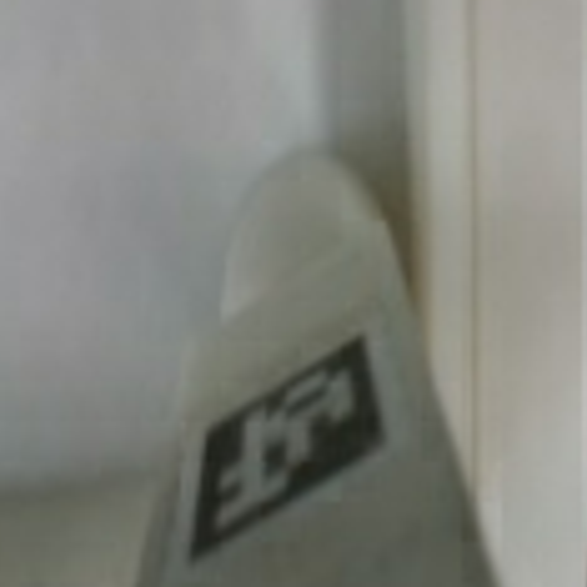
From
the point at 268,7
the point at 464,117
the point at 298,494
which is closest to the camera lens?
the point at 298,494

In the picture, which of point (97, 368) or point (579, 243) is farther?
point (97, 368)

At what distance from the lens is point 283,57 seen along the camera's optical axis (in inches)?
5.64

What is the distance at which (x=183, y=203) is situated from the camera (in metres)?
0.149

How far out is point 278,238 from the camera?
0.139 metres

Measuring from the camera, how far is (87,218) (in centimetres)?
14.9

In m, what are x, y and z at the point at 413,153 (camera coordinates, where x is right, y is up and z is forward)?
(0.021, 0.014, 0.135)

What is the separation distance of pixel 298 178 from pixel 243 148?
11mm

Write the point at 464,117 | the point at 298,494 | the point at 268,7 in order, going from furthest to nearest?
the point at 268,7
the point at 464,117
the point at 298,494

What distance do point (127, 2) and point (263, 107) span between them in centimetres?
2.6

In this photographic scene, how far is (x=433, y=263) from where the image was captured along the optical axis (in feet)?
0.408

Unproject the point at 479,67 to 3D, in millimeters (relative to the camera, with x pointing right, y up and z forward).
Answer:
(28, 19, 118)

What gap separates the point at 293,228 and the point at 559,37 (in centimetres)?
4.7

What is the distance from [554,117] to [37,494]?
0.106 m

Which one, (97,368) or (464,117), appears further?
(97,368)

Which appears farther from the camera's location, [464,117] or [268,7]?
[268,7]

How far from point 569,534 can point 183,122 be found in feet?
0.264

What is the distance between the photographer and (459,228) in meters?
0.123

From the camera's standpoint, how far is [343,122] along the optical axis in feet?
0.480

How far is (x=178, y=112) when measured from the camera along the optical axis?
14.5cm

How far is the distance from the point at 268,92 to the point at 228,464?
6.4 centimetres

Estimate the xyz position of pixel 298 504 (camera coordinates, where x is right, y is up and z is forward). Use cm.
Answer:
(0.1, -1.2, 8.1)

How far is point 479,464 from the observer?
0.435 ft
